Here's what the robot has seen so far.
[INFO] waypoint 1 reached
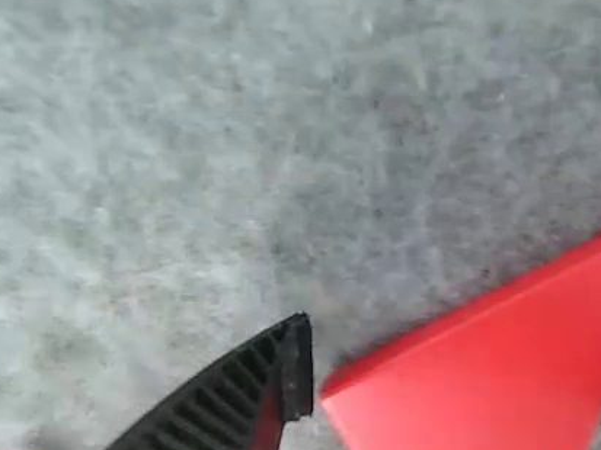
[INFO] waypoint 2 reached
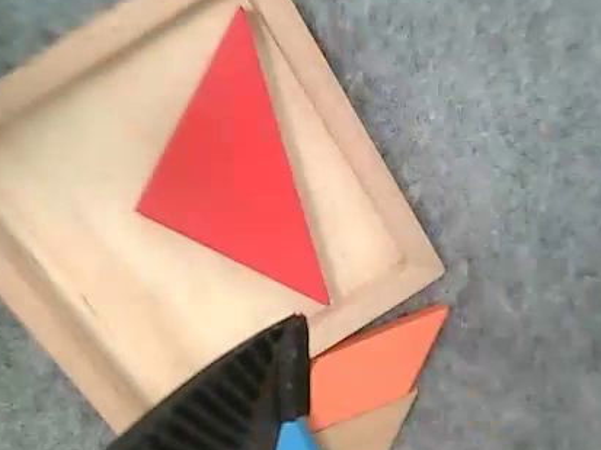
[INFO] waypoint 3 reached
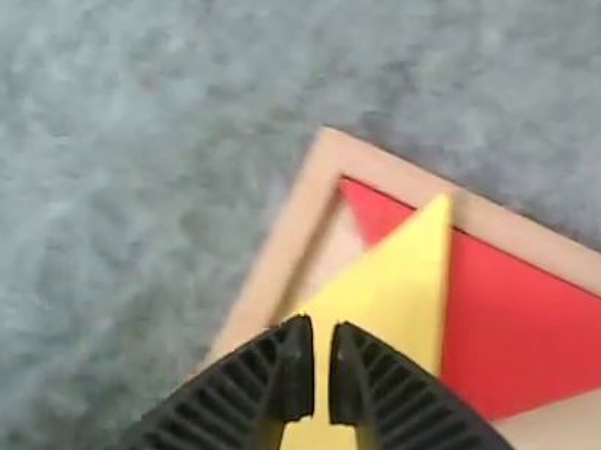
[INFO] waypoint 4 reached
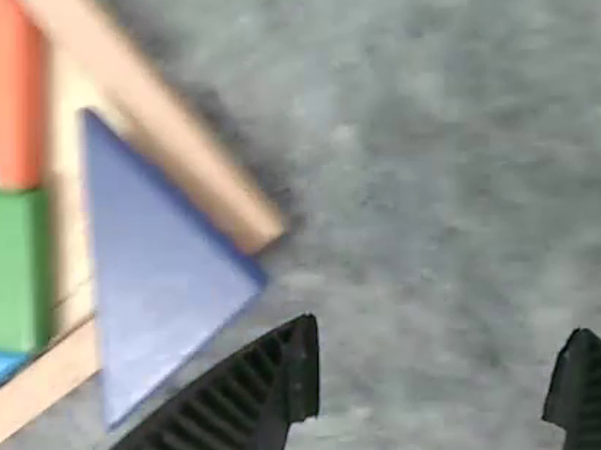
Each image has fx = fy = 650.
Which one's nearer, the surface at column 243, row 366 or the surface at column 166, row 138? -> surface at column 243, row 366
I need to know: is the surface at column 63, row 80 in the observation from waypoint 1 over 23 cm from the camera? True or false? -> false
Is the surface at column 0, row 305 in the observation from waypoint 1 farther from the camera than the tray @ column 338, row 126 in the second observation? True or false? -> false
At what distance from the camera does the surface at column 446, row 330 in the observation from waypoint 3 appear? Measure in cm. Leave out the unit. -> 16.5
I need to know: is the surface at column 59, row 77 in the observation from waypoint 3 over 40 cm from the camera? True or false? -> false
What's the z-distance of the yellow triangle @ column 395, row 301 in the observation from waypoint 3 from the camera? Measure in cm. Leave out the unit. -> 16.6
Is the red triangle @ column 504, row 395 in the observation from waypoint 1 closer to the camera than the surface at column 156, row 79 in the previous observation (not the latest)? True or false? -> true
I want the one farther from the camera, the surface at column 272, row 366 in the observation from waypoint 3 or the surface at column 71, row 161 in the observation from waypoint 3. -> surface at column 71, row 161 in the observation from waypoint 3
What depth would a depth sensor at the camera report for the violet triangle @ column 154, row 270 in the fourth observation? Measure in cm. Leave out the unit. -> 13.6
